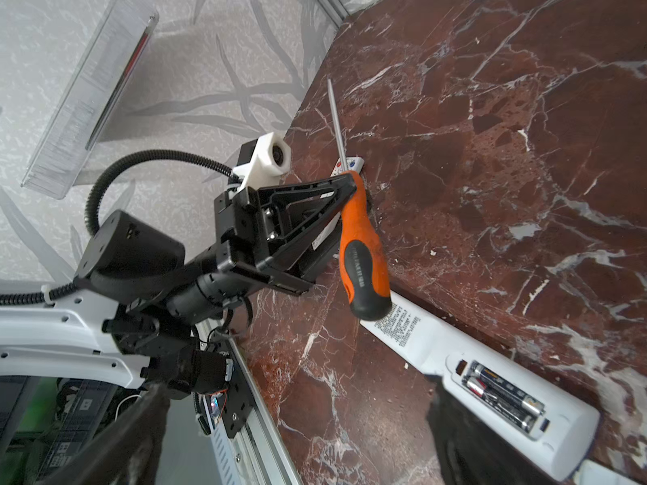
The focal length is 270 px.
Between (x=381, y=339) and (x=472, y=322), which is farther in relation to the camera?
(x=381, y=339)

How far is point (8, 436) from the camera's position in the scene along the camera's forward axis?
148.2 centimetres

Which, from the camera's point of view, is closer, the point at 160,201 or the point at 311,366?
the point at 311,366

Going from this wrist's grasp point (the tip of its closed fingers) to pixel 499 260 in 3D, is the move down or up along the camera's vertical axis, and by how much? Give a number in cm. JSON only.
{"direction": "up", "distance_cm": 3.5}

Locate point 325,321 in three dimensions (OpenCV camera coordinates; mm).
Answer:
(1, 102, 377)

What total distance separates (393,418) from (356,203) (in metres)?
0.207

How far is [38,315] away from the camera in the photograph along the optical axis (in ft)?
0.740

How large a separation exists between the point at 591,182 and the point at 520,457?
260 mm

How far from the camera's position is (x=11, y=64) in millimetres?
419

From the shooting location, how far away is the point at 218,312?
0.247 metres

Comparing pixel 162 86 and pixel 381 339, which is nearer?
pixel 381 339

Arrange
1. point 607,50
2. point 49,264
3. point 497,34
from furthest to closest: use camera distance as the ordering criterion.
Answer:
point 49,264 → point 497,34 → point 607,50

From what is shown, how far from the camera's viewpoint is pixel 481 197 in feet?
0.979

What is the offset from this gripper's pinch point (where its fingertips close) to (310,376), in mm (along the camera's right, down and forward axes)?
(-7, 114, 267)

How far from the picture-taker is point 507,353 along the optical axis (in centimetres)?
23.8

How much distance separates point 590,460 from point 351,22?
2.480ft

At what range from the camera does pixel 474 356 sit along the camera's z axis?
9.24 inches

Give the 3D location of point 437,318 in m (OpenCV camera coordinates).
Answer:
(0.104, 0.066, 0.268)

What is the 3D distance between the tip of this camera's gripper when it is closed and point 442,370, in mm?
195

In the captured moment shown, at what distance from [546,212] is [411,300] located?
13.6 cm

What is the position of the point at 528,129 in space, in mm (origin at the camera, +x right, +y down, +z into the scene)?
(198, -104, 293)

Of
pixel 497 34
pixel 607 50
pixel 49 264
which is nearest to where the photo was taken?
pixel 607 50

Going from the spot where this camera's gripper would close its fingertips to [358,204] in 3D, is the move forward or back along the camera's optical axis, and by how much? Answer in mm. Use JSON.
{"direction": "forward", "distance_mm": 106}

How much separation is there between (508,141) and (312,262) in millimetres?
238

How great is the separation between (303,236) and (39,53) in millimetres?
629

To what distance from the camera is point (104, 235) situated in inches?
7.51

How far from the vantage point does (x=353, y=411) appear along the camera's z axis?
0.305 m
